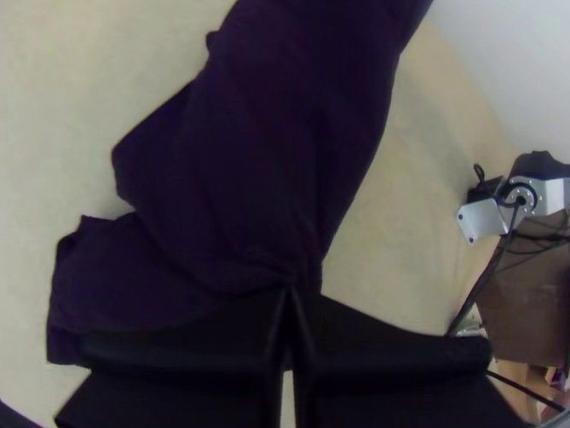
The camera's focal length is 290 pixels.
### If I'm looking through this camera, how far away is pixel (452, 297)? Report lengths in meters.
approx. 0.334 meters

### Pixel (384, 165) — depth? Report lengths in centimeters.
approx. 32.3 centimeters

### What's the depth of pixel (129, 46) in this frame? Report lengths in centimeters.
approx. 24.0 centimeters

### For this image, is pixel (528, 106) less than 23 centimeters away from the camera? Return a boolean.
false

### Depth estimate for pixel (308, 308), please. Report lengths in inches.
approx. 2.8 inches

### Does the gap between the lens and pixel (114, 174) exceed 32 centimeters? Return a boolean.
false

